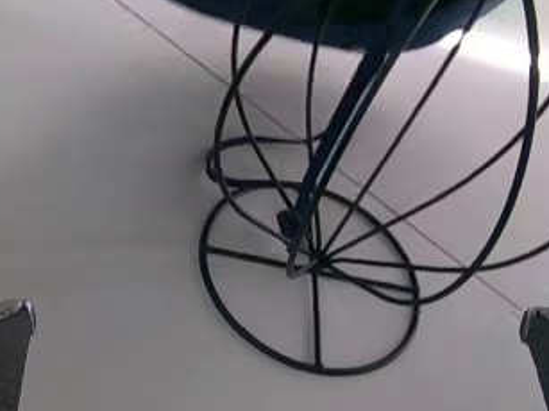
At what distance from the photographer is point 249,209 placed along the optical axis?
1.278 ft

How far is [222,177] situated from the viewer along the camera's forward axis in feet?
1.286

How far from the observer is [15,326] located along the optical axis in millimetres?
92

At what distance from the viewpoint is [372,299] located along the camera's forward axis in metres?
0.371

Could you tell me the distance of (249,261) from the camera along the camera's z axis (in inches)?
14.28

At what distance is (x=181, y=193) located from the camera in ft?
1.246
